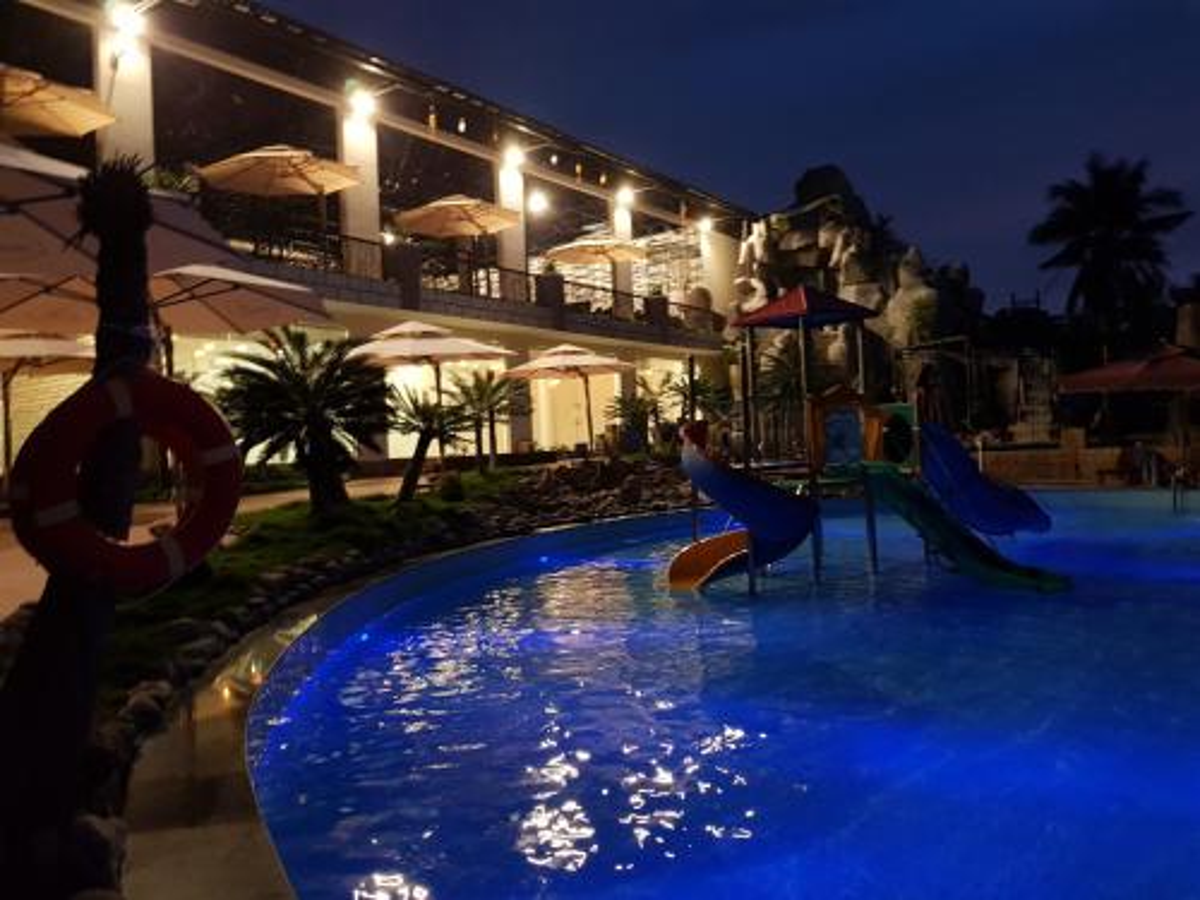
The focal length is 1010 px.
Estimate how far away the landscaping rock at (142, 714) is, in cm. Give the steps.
Opposite edges: (119, 714), (164, 714)
Real span ≈ 19.6 cm
Span in the image = 164 - 119 = 45 px
Depth = focal length × real span / span in the image = 1010 × 19.6 / 45 = 439.9 cm
